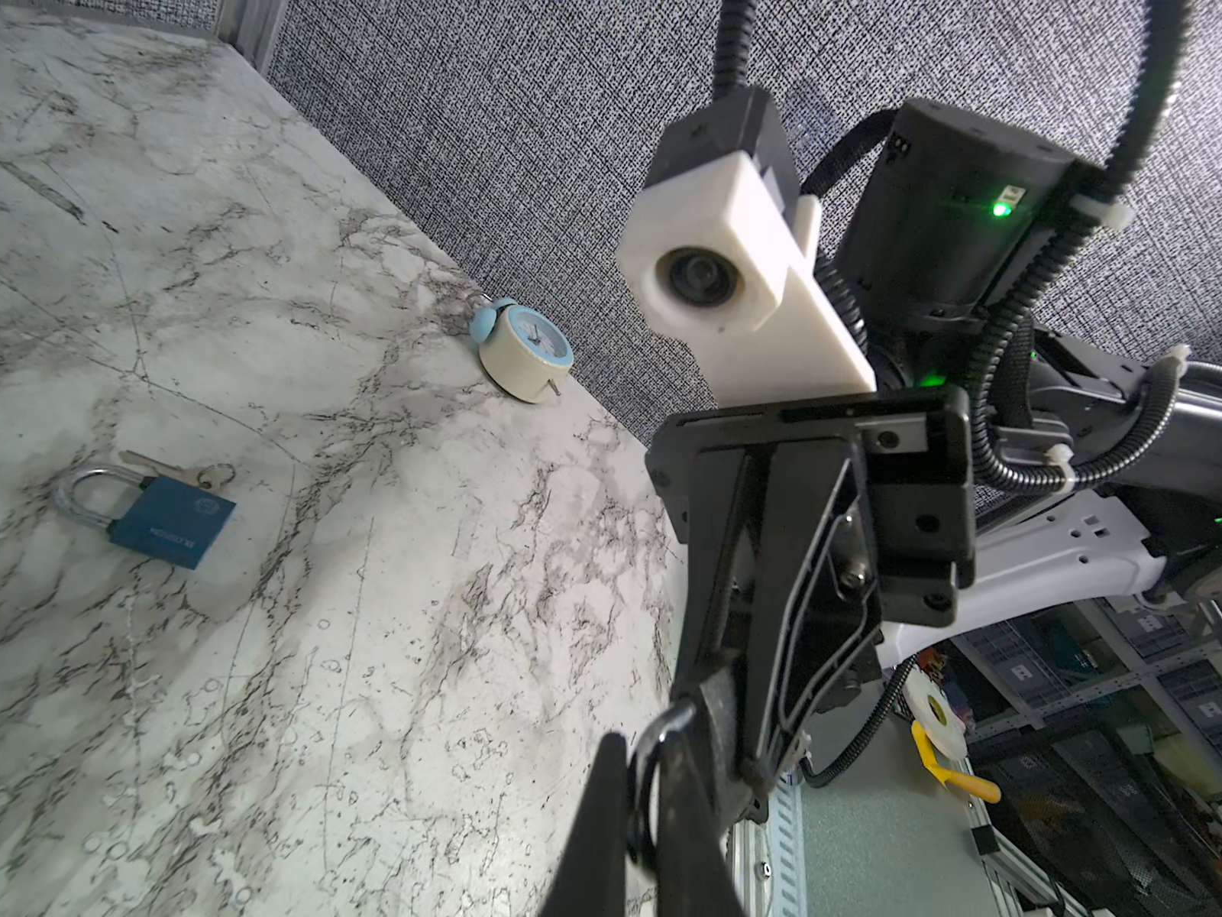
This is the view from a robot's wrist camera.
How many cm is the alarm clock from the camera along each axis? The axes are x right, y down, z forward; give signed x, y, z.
(-9.7, -10.5, 48.4)
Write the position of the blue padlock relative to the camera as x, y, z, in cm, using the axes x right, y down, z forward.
(-22.6, 2.3, 24.8)
